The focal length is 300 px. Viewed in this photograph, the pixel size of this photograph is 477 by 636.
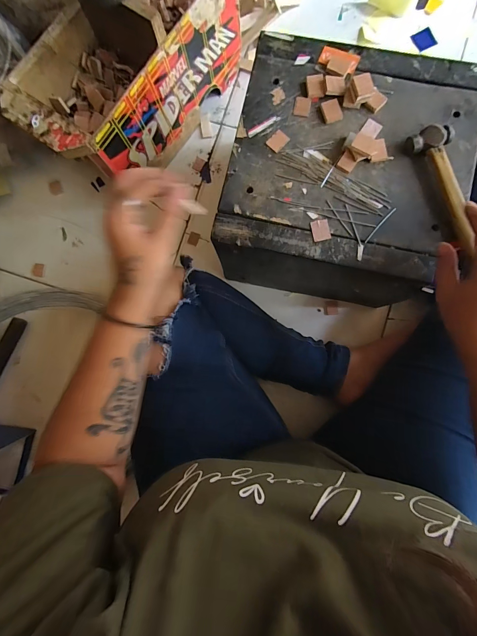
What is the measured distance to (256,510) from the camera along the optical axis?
0.668 feet

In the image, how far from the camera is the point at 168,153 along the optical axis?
0.559m

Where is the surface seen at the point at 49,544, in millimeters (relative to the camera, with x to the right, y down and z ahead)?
(-123, 148, 195)

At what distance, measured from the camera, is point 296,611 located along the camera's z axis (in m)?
0.154

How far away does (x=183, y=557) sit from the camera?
17.6cm

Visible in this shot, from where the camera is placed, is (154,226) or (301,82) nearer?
(154,226)

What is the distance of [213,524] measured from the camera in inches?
7.63

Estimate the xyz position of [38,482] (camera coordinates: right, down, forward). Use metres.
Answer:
(-0.158, 0.131, 0.236)

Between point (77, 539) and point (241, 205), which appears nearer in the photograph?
point (77, 539)

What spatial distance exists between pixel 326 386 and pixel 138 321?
0.309 meters

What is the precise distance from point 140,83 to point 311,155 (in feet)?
0.886

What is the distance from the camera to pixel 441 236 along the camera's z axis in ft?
1.098

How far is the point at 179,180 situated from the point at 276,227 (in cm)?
31.9

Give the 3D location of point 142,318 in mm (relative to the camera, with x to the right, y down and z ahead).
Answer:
(-98, 1, 305)

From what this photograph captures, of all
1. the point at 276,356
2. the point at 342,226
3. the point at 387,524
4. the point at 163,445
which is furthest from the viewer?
the point at 276,356

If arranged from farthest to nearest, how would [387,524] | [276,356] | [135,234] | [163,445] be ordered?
[276,356] > [163,445] > [135,234] > [387,524]

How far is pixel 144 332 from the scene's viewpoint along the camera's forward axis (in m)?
0.315

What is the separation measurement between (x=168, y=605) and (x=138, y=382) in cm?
20.1

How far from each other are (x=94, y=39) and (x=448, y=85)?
528 mm

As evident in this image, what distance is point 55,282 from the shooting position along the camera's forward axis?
1.935 feet

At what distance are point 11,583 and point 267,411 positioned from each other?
1.060 ft

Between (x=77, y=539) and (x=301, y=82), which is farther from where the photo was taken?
(x=301, y=82)

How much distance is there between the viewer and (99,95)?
48.3 cm
